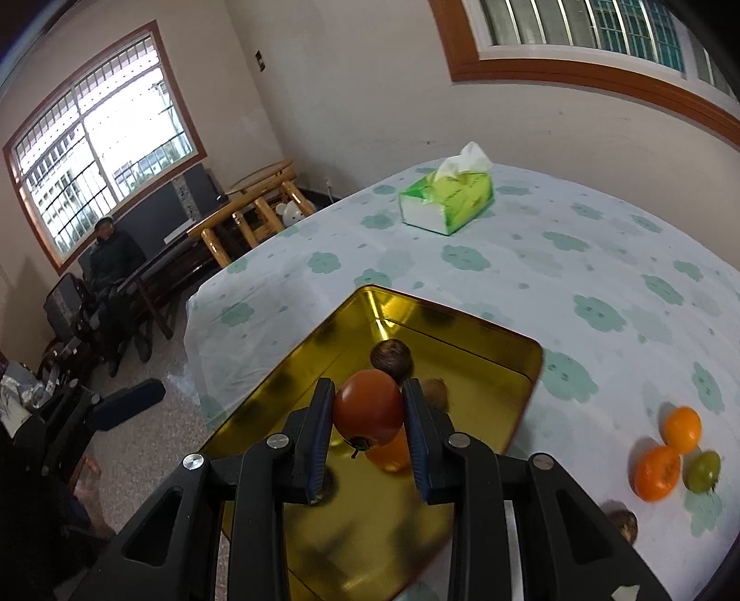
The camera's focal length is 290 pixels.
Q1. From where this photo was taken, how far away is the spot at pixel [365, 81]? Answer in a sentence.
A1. The estimated depth of the spot at pixel [365, 81] from the camera is 96.5 cm.

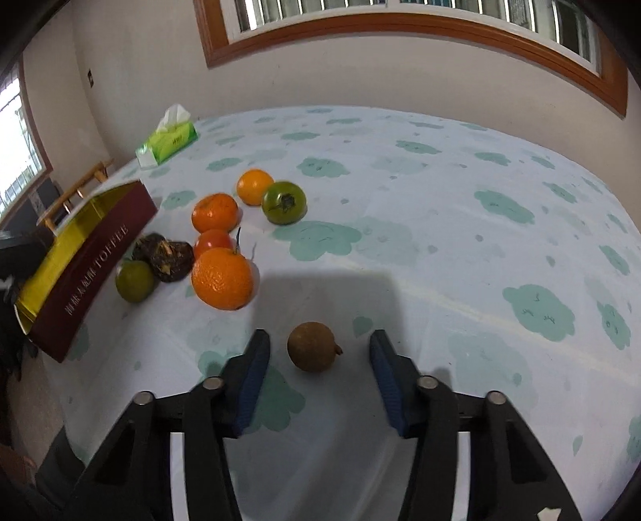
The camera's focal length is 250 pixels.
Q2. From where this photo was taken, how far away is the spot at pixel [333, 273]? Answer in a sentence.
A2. The estimated depth of the spot at pixel [333, 273] from the camera is 16.2 cm.

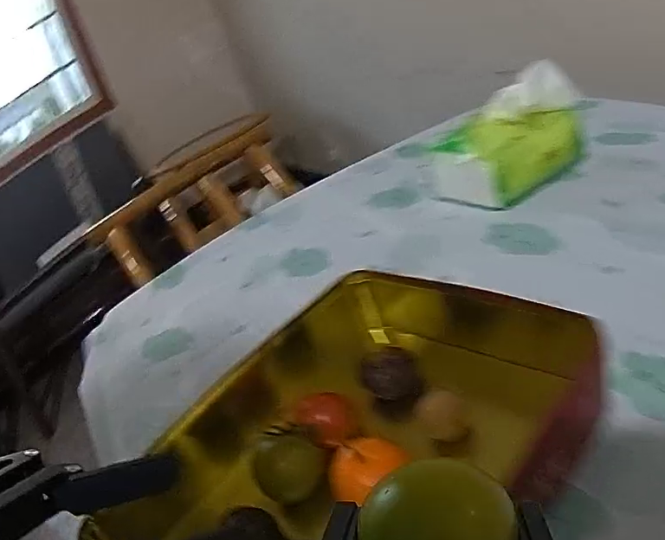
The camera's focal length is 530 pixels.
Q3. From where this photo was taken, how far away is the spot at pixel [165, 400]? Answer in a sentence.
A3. The estimated depth of the spot at pixel [165, 400] from the camera is 39.5 cm.

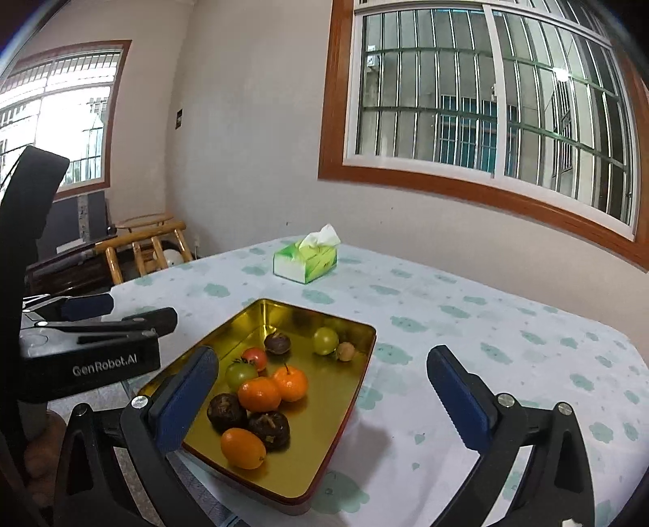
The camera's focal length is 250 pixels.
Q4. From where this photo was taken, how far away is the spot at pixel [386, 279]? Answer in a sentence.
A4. The estimated depth of the spot at pixel [386, 279] from the camera is 58.6 cm.

